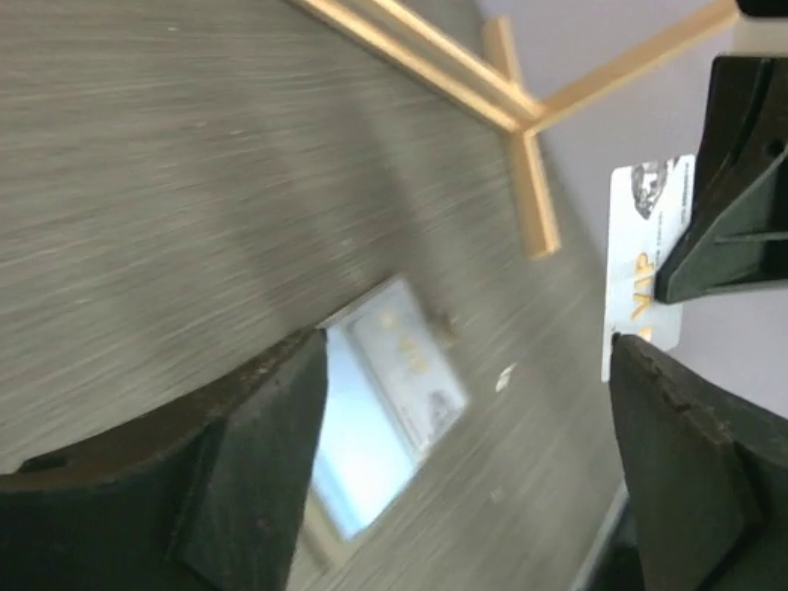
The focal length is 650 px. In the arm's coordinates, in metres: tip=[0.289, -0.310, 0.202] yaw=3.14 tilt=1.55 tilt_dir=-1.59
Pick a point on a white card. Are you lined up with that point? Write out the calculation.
White card: at (653, 186)
Spot straight below the gripper: (106, 508)
Error right in the picture ≈ 0.082 m
Error up in the picture ≈ 0.100 m
Picture right, in the arm's axes = (cos(yaw), sin(yaw)) = (cos(3.14), sin(3.14)) = (-1.000, 0.002)
Picture up, in the arm's axes = (-sin(yaw), cos(yaw)) = (-0.002, -1.000)
Move = error right × picture right + error up × picture up = 0.082 × (-1.000, 0.002) + 0.100 × (-0.002, -1.000) = (-0.082, -0.100) m
Goal = tip + move = (0.289, -0.310) + (-0.082, -0.100) = (0.207, -0.410) m
Distance to move = √((-0.082)² + (-0.100)²) = 0.129 m
Lined up (within 0.02 m)? 0.129 ≥ 0.02, so no
